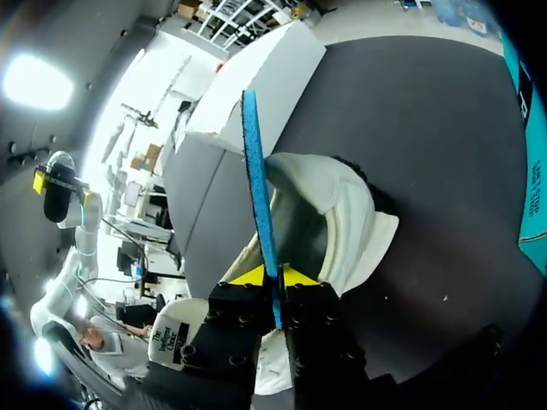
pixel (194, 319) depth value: 102 mm
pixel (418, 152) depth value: 136 mm
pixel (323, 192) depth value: 92 mm
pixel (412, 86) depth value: 142 mm
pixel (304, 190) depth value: 92 mm
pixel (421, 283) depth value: 109 mm
